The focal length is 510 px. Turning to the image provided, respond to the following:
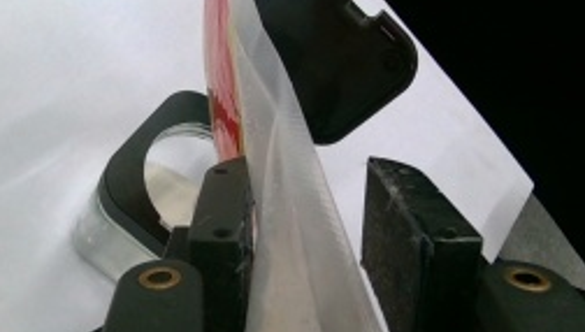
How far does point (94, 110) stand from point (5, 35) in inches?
2.50

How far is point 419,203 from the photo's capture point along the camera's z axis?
9.2 centimetres

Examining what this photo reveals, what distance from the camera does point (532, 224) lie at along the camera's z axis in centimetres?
132.9

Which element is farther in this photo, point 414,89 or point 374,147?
point 414,89

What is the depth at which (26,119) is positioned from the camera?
0.270m

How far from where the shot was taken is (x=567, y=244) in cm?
129.7

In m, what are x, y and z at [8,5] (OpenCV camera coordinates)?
(-0.167, -0.094, 0.289)

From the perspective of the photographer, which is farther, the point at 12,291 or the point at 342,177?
the point at 342,177

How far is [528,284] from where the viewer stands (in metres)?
0.075

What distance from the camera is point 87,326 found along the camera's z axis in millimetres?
245

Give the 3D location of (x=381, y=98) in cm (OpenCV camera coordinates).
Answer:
(3.6, -2.7, 21.2)

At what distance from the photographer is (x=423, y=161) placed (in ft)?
1.398

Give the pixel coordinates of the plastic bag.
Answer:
[291, 298]

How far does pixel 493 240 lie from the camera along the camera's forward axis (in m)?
0.439

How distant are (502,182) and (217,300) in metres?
0.441

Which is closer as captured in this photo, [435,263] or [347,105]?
[435,263]

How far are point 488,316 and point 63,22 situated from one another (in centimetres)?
30.7
